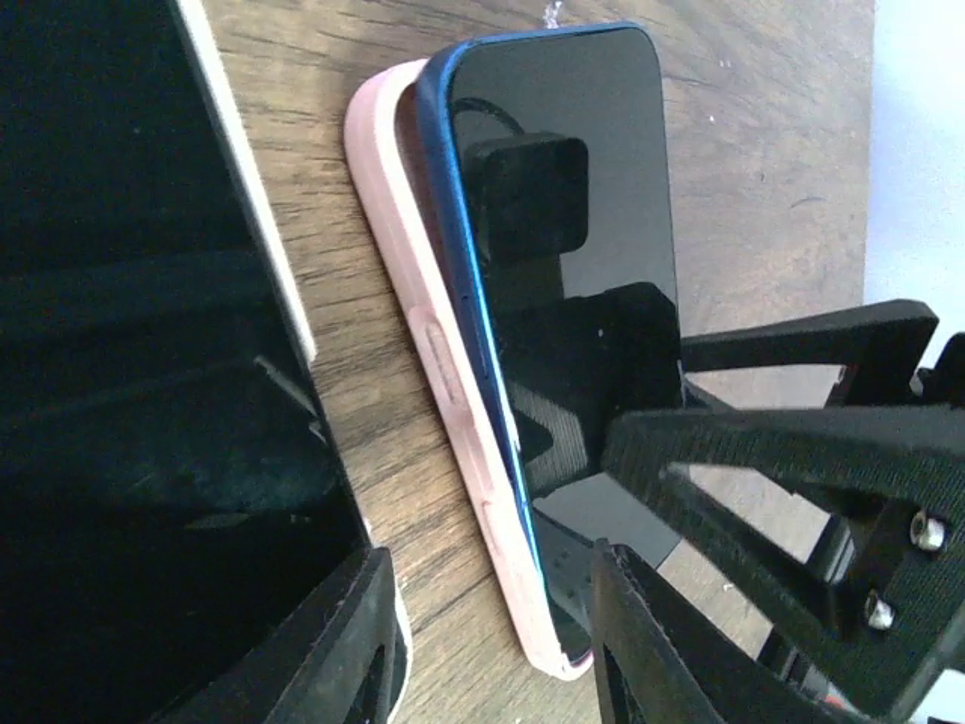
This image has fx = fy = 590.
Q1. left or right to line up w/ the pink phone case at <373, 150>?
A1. left

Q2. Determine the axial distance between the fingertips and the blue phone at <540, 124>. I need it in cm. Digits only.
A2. 5.3

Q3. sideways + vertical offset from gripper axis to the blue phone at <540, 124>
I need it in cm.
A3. 0.9 right and 6.6 up

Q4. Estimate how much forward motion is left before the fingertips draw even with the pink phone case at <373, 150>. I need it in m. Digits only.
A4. 0.033

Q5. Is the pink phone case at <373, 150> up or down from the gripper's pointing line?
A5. up

